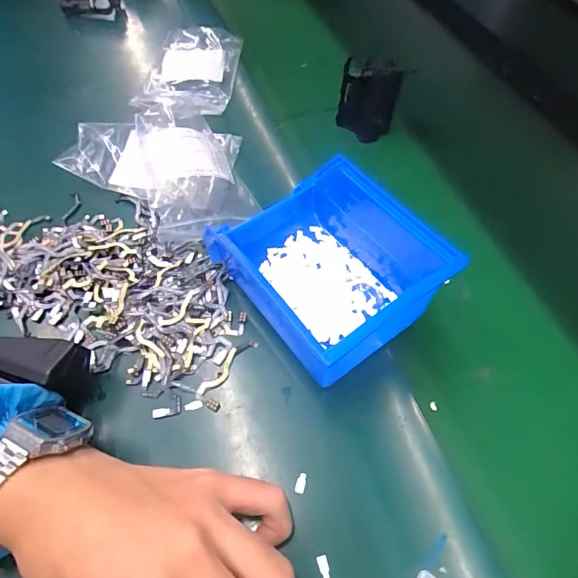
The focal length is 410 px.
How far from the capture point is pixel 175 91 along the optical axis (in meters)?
0.46

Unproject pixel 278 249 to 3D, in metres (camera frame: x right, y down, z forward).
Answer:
(-0.008, -0.031, 0.328)

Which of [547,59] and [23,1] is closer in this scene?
[23,1]

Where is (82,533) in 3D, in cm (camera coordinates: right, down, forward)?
(-8.6, 10.2, 17.3)

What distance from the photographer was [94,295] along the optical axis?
0.31 metres

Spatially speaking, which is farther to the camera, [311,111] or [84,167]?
[311,111]

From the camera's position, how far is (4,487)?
0.622ft

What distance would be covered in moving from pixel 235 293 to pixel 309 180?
103 mm

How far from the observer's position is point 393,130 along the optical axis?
435mm

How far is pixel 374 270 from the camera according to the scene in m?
0.32

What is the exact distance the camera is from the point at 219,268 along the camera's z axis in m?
0.32

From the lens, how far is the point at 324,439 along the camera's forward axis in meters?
0.26

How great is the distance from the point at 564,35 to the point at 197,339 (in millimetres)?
765

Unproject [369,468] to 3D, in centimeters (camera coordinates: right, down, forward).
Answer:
(4.8, 10.6, 24.6)

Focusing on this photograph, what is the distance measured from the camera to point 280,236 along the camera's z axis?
0.32m

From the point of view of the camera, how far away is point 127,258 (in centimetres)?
32.8

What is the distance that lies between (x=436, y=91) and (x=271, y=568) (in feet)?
1.41

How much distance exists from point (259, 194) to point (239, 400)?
0.20m

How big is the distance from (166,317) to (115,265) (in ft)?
0.22

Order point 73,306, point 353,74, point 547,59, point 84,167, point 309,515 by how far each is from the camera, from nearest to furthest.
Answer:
point 309,515, point 73,306, point 84,167, point 353,74, point 547,59

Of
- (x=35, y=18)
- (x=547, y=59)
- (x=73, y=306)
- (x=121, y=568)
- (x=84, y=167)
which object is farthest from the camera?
(x=547, y=59)

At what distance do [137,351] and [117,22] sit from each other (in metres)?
0.50

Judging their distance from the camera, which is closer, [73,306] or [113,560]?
[113,560]
